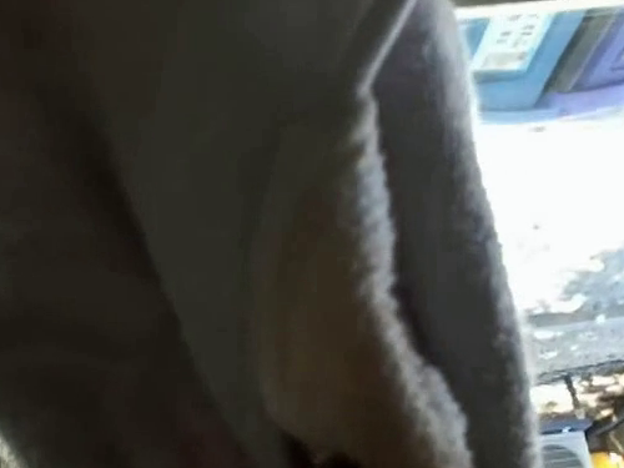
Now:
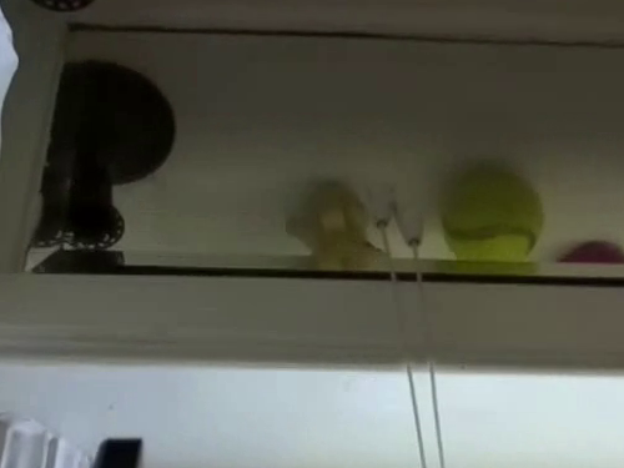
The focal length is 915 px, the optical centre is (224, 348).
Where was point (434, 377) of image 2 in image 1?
out of view
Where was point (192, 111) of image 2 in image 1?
out of view
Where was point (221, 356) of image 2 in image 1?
out of view
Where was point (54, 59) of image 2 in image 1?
out of view
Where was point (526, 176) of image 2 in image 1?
out of view
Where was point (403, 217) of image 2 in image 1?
out of view
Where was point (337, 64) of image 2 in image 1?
out of view
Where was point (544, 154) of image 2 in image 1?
out of view
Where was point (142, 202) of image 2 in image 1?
out of view
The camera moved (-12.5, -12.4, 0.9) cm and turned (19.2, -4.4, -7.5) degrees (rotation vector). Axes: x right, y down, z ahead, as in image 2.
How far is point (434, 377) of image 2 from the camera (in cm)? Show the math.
Same point in image 1: out of view, so can't triangulate
Estimated depth ~ 31.8 cm
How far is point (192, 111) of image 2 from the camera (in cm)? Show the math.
Same point in image 1: out of view, so can't triangulate
Estimated depth ~ 56.4 cm
